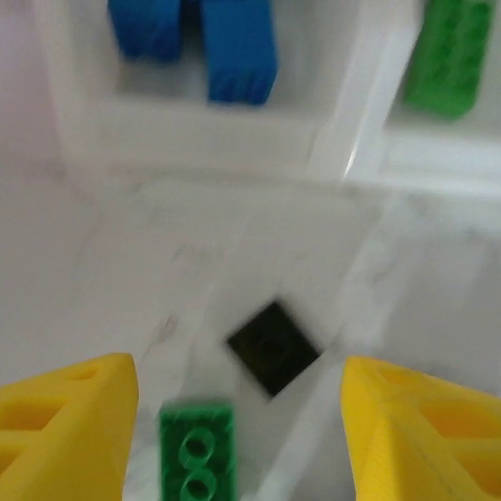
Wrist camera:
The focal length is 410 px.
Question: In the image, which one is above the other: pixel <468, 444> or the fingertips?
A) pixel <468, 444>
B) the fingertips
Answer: B)

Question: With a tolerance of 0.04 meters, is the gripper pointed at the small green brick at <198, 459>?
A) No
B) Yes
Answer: A)

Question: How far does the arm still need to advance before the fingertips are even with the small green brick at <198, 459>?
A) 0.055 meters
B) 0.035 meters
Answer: B)

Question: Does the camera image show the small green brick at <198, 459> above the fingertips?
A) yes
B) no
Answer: B)

